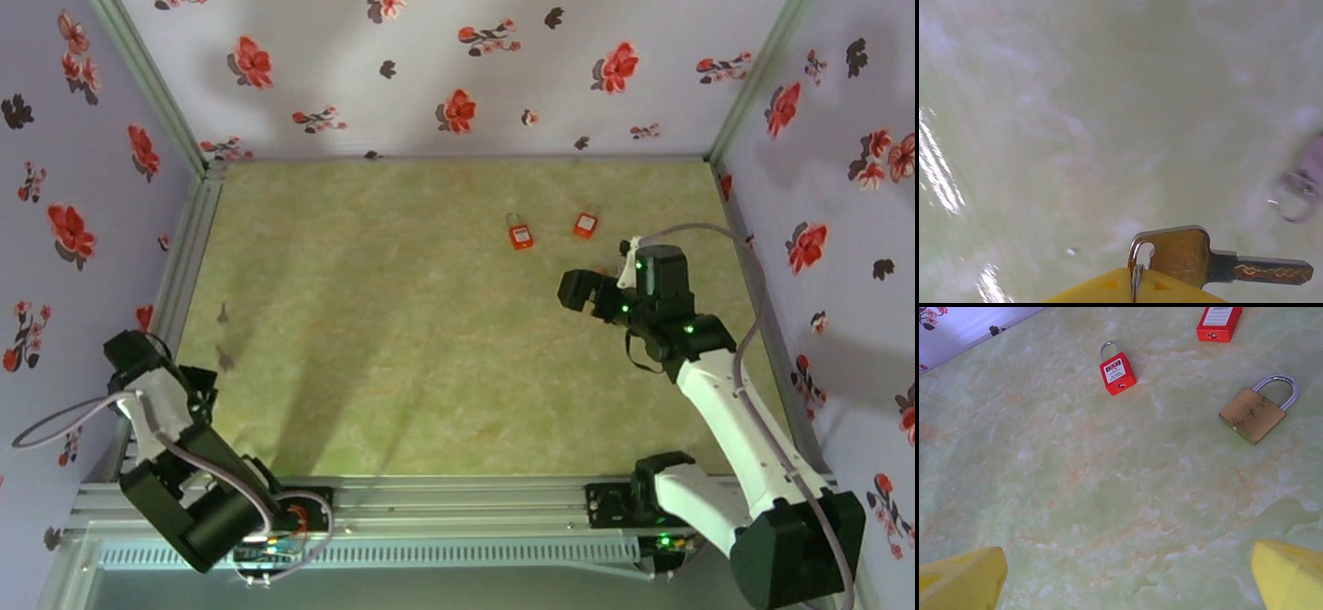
The distance from the camera to the key at 1197,256 is 9.5 cm.
From the camera's viewpoint, the closer of the spot at 1064,110 and the spot at 1227,178 is the spot at 1064,110.
The spot at 1192,254 has a depth from the camera of 9.5 cm.
From where the picture was taken, the spot at 1309,205 is about 14.2 cm away.
The depth at the spot at 949,237 is 11.0 cm.
